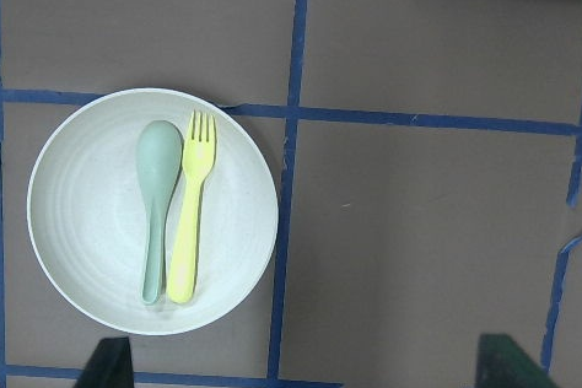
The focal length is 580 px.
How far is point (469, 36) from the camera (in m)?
0.454
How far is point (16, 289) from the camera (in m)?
0.492
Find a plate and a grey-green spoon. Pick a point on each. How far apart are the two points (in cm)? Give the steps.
Plate: at (86, 210), depth ≈ 47.6 cm
Grey-green spoon: at (160, 145), depth ≈ 45.7 cm
Gap in the image plane ≈ 8.3 cm
Depth gap = 47.6 − 45.7 = 1.9 cm
Total distance = √(gap in the image plane² + depth gap²) = √(8.3² + 1.9²) = 8.5 cm
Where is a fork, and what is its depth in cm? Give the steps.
Pixel: (200, 134)
Edge pixels: (177, 302), (204, 113)
Size in the image = √((204 − 177)² + (302 − 113)²) = 191 px
Physical size ≈ 15.7 cm
Depth = focal length × physical size ÷ size in the image = 580 × 15.7 ÷ 191 = 47.7 cm
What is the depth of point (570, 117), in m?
0.466
